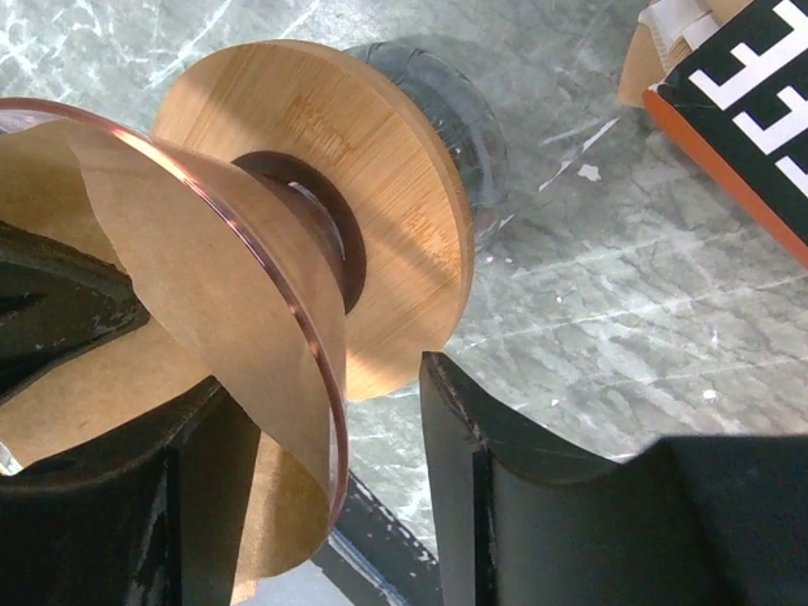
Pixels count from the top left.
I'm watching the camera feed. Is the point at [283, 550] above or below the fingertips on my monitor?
Below
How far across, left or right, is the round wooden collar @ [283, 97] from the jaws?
Left 1.7 centimetres
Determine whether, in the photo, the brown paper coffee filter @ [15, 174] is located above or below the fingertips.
Above
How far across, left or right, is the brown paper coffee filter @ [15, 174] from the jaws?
Left 6.8 centimetres
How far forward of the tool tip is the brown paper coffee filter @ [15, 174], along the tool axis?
1.2 centimetres
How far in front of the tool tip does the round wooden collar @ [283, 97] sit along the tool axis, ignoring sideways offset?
6.1 centimetres
